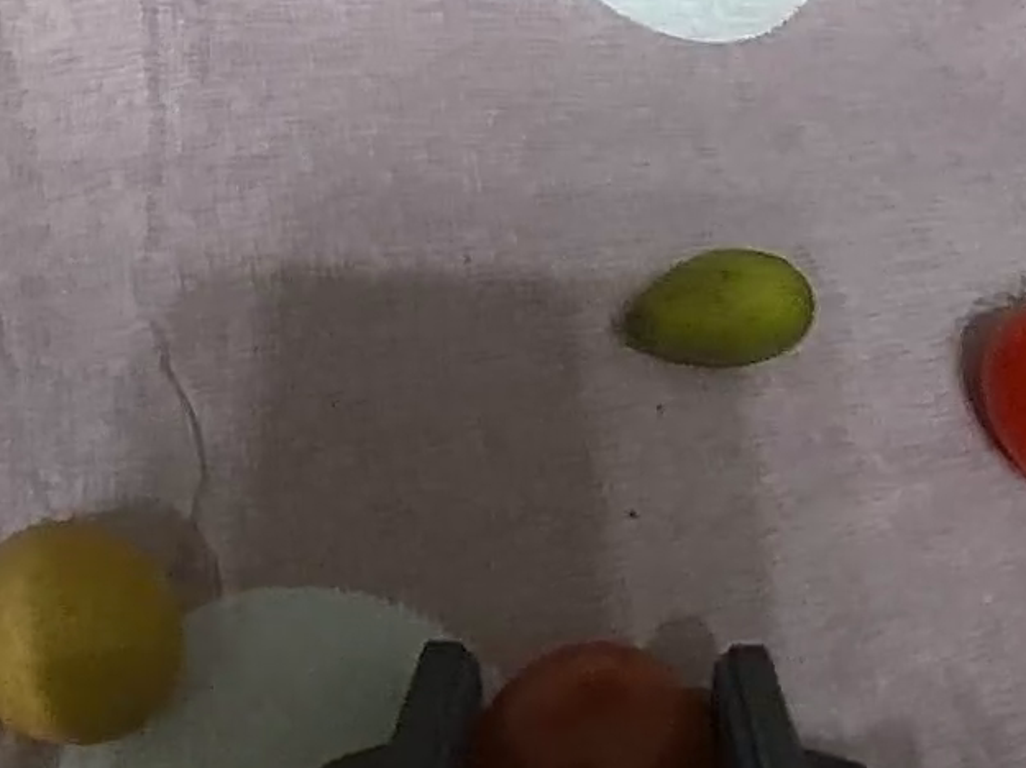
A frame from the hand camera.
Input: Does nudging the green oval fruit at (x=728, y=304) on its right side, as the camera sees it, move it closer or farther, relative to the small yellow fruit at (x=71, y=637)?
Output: closer
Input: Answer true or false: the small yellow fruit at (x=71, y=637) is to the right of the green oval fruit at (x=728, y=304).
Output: false
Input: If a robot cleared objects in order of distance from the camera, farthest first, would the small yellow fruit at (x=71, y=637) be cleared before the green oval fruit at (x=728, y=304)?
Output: no
